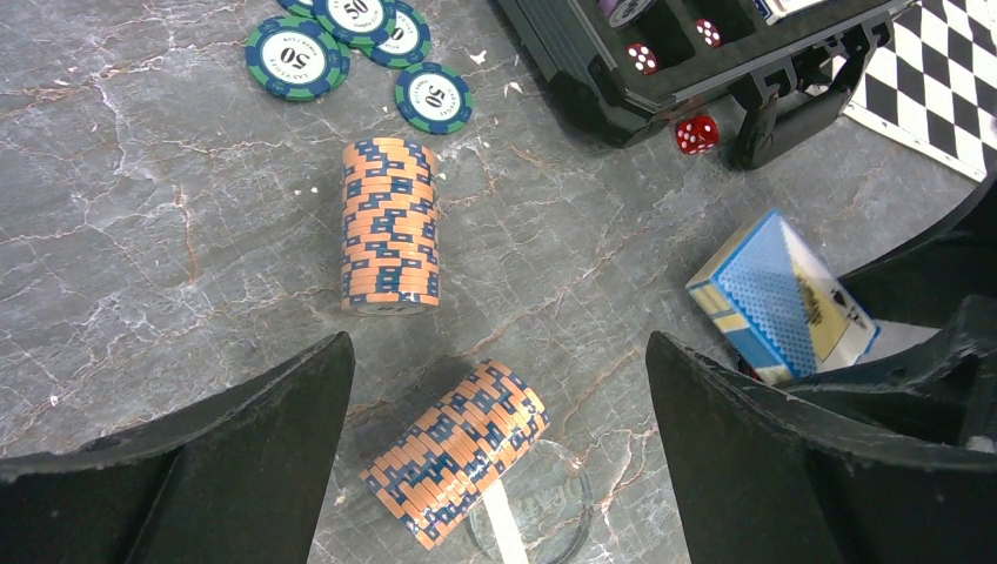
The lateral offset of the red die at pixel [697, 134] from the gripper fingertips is 11.8 centimeters to the right.
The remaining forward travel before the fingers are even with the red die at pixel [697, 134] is 18.1 centimeters.
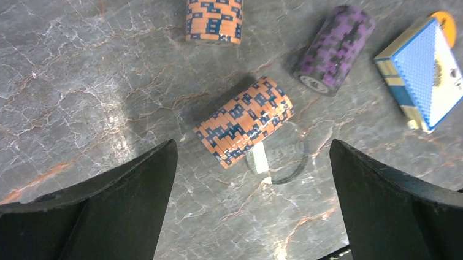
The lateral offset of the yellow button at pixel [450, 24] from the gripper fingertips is 21.6 centimeters to the right.
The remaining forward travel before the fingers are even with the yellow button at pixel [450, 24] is 17.7 centimeters.
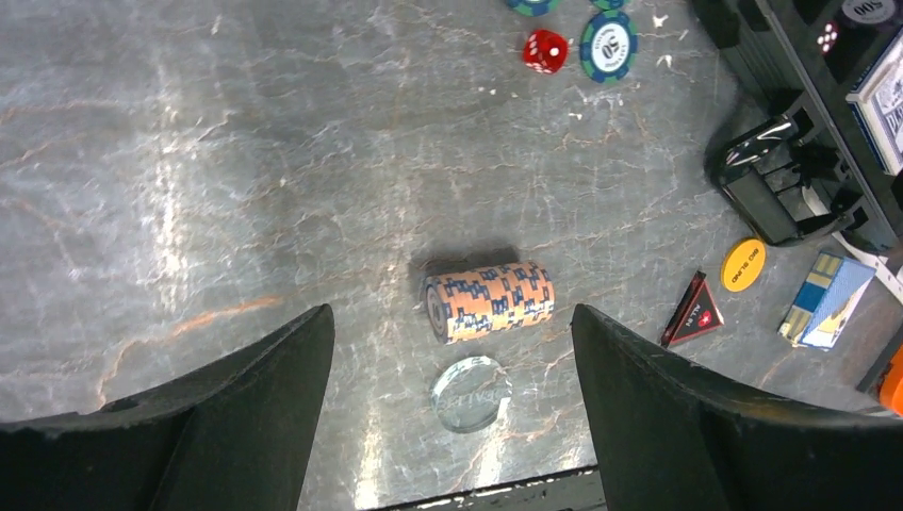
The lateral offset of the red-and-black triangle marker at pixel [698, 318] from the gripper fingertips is 20.2 centimeters to the right.
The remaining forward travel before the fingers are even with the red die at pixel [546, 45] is 15.9 centimeters.
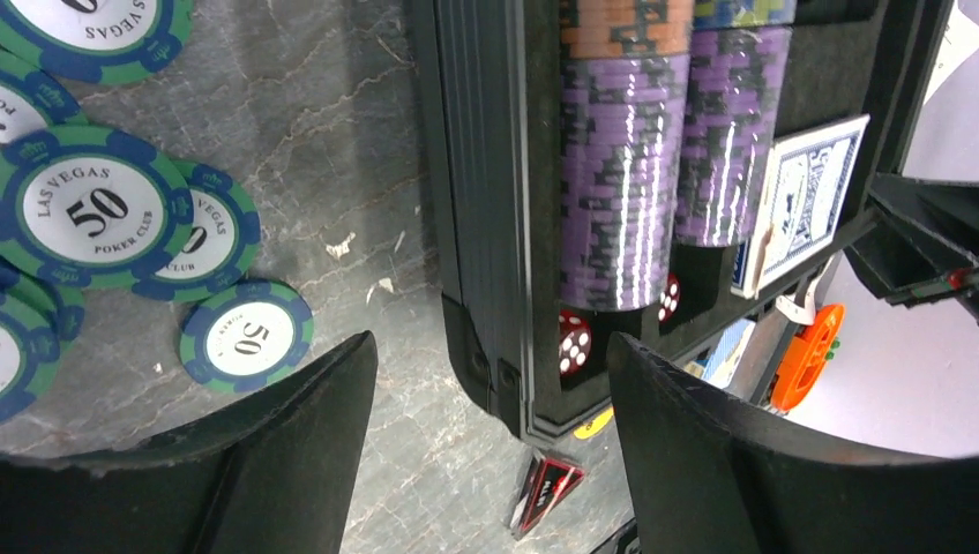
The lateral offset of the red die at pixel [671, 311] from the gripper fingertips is 7.4 centimeters to the right.
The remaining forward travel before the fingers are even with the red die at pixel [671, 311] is 3.9 centimeters.
